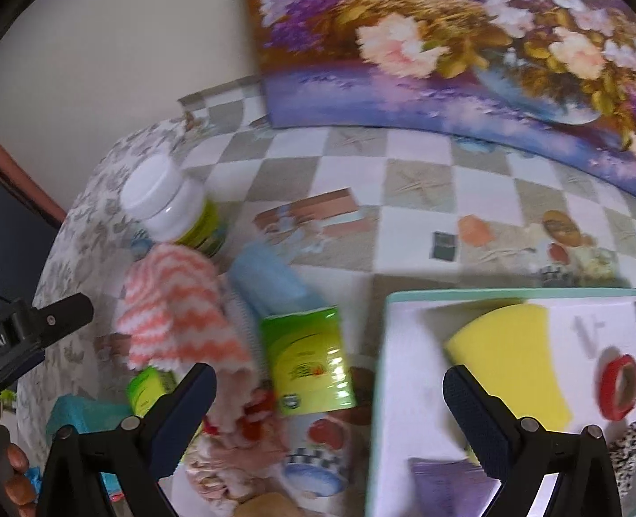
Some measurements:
viewer distance to point (487, 109): 21.5 cm
dist point (486, 196) to point (443, 501): 24.6 cm
point (486, 196) camera distance: 21.1 cm
Distance (point (487, 109), point (391, 260)): 20.4 cm
point-to-point distance point (530, 293)–point (357, 236): 14.1 cm
point (391, 260) z-depth: 20.3 cm
